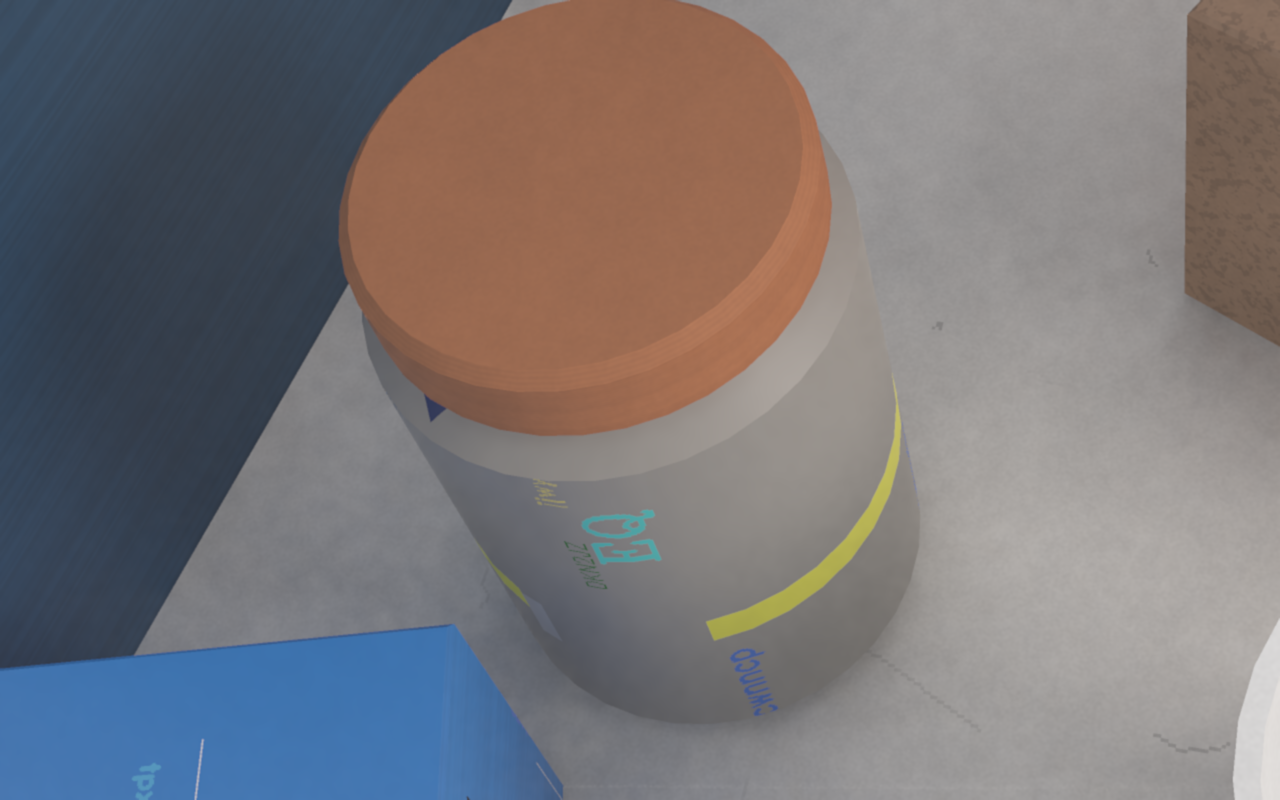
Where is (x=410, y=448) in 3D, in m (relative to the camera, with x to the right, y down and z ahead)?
(-0.044, 0.009, 0.388)

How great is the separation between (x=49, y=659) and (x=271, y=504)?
5.3cm

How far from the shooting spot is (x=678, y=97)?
0.903ft

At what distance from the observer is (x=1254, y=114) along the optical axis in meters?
0.313

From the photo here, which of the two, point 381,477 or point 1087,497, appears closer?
point 1087,497

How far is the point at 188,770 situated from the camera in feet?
0.942

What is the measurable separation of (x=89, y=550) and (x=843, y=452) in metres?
0.142

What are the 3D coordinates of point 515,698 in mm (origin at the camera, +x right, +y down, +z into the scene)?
(-22, 52, 355)

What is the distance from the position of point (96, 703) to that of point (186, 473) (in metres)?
0.087

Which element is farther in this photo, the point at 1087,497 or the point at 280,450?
the point at 280,450

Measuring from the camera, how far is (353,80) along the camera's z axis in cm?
39.6

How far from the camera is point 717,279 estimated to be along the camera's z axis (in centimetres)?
25.8

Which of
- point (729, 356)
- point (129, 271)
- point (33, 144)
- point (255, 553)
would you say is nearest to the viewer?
point (729, 356)

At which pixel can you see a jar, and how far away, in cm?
(641,351), 25.5 cm

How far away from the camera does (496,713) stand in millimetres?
308

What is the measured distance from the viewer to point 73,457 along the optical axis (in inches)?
13.65

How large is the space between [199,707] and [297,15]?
14.1 cm

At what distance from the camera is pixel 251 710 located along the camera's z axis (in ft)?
0.952
